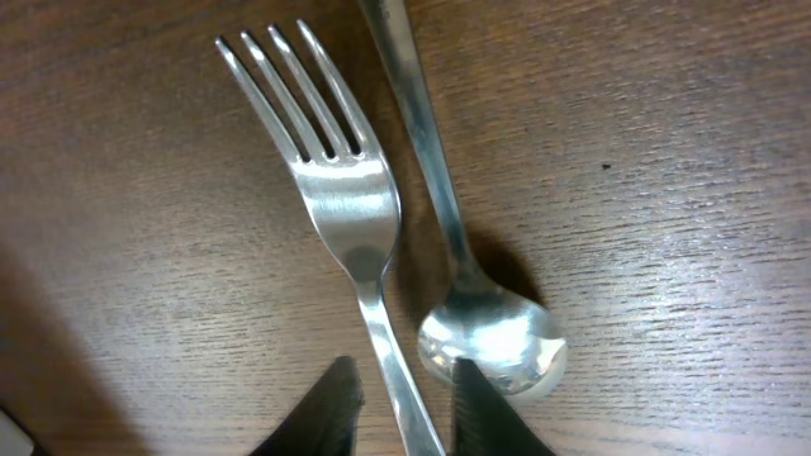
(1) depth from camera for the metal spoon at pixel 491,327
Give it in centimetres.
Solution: ~11.5 cm.
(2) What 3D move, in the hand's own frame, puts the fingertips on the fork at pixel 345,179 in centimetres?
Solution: Left by 1.4 cm, then up by 3.9 cm, then forward by 2.6 cm.
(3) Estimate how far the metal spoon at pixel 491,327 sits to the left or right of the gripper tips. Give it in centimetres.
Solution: Right by 2.5 cm.
